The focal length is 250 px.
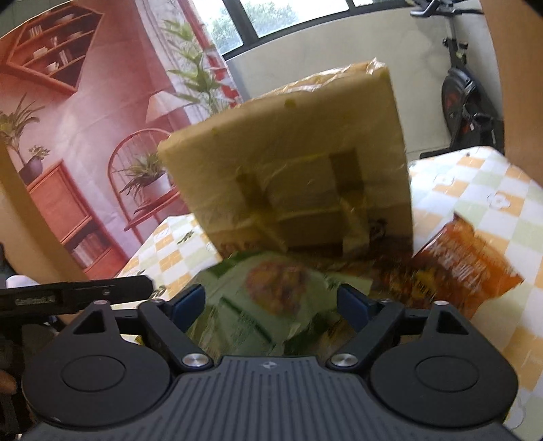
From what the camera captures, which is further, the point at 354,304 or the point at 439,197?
the point at 439,197

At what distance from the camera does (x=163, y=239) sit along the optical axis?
588mm

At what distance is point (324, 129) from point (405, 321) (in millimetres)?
175

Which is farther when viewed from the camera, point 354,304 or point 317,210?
point 317,210

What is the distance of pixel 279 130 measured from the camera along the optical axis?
0.22 m

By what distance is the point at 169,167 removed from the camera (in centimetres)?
29.8

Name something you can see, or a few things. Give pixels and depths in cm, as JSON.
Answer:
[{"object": "exercise bike", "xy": [465, 98], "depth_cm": 76.9}, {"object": "orange snack bag", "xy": [465, 268], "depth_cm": 15.7}]

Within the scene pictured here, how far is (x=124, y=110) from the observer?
2.900ft

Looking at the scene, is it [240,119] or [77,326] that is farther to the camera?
[240,119]

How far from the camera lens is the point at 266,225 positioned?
29.6 cm

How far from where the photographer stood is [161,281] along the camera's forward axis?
433mm

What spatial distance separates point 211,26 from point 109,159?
121.2 centimetres

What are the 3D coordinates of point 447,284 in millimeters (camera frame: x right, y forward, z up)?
(144, 162, -48)

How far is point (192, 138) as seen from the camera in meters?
0.26

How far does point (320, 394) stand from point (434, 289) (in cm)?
18.2

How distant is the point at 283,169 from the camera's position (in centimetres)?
24.7

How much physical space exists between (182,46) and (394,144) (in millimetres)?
1287

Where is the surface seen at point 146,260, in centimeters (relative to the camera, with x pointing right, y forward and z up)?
(-28.1, 53.1, -8.2)
